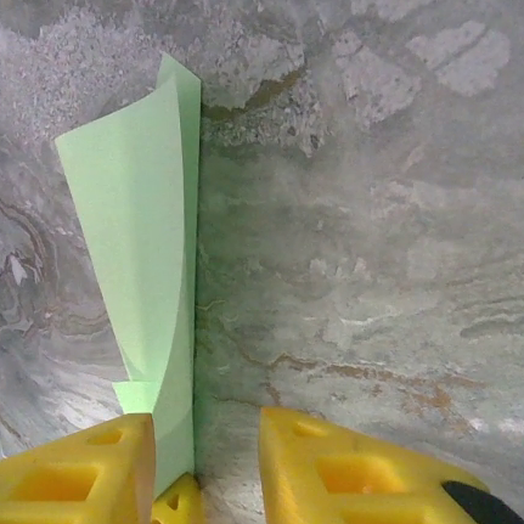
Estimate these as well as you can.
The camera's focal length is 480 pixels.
How far across, left or right, is the paper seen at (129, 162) from the jaws in inches? Just the number. Count right as positive. -1.0
What's the remaining forward stroke to the paper in inches? Just the number. 3.5
